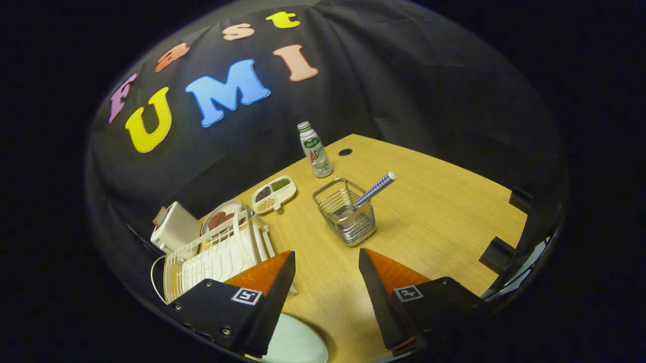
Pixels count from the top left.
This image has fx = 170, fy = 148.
lens-to-small white tray seen at (275, 194) distance - 515 mm.
the small bottle seen at (315, 151) distance from viewpoint - 470 mm.
extra camera distance the point at (238, 159) compared to the white dish rack seen at (217, 254) - 336 mm.
the point at (297, 288) z distance from camera - 243 mm.
measured depth of the desk seen at (429, 222) - 270 mm.
